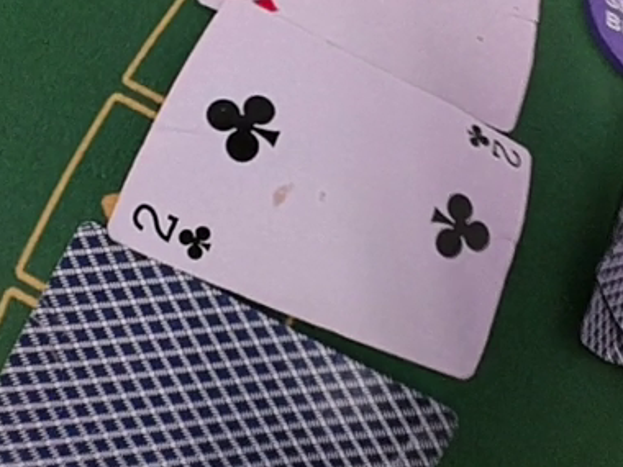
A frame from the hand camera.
Please report the distance between the lens and the face-down card at pixel (194,423). Answer in cm. Answer in a sentence.
=> The face-down card at pixel (194,423) lies at roughly 10.4 centimeters from the camera.
I'm wondering how far the face-down card at pixel (194,423) is from pixel (210,84). Answer in cm. Answer in a sentence.
=> The vector from pixel (210,84) to the face-down card at pixel (194,423) has a length of 6.9 centimeters.
camera to pixel (605,123) distance pls
Answer in cm. Answer in a sentence.
=> From where the picture was taken, pixel (605,123) is about 14.5 centimeters away.
How far from pixel (374,346) is pixel (541,353) (cm)? Answer in a sentence.
=> The real-world distance between pixel (541,353) and pixel (374,346) is approximately 4.4 centimeters.
depth of pixel (374,346)
Answer in cm. Answer in a sentence.
=> In this image, the depth of pixel (374,346) is roughly 11.5 centimeters.
Could you tell me how far apart pixel (302,230) and pixel (605,123) really are (cm)? Tell me briefly.
=> Straight-line distance, pixel (302,230) to pixel (605,123): 9.7 centimeters.
Guess how far pixel (210,84) is from the lens. Answer in cm. Answer in a sentence.
=> The range from the camera to pixel (210,84) is 11.4 centimeters.
